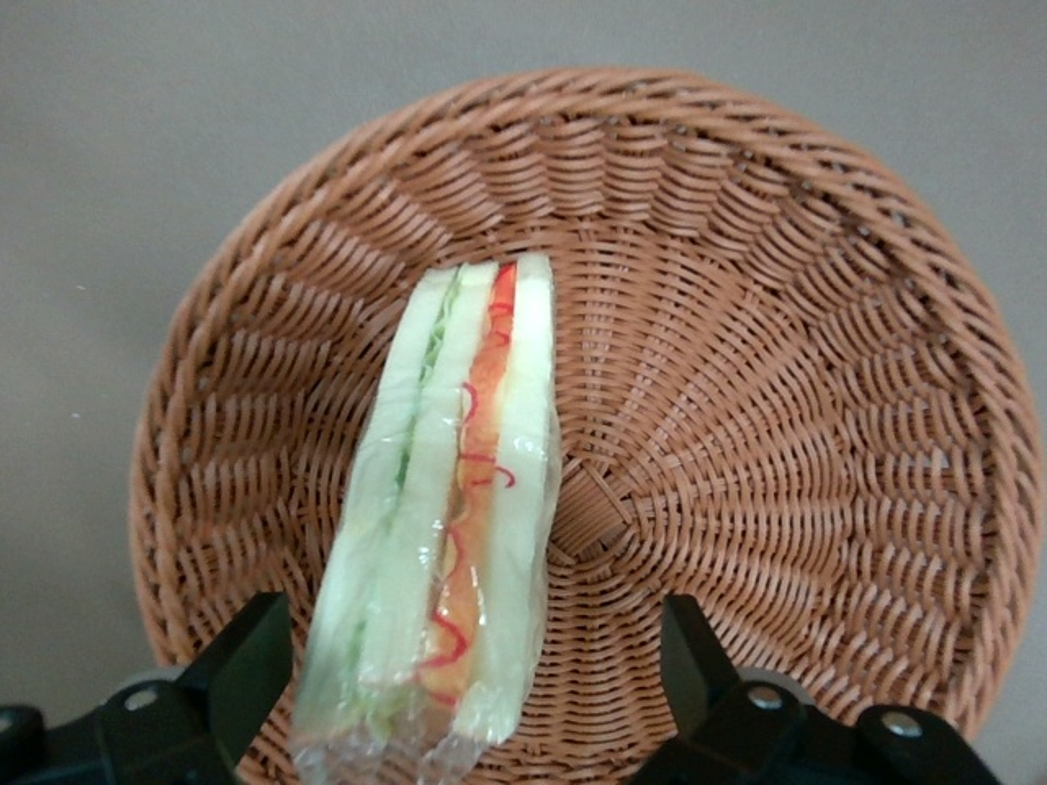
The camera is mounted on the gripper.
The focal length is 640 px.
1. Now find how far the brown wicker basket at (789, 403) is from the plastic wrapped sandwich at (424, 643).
0.163 m
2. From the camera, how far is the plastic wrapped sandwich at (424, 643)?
0.136 m
